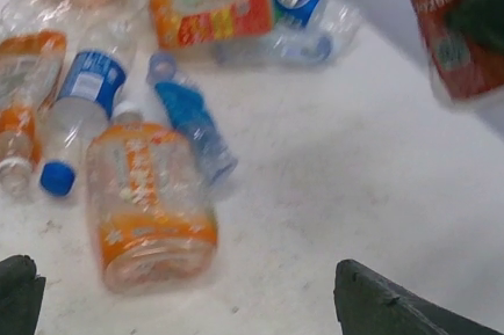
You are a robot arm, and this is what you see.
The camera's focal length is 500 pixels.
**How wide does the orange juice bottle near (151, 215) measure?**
10.4cm

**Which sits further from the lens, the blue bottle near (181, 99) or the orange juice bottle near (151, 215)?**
the blue bottle

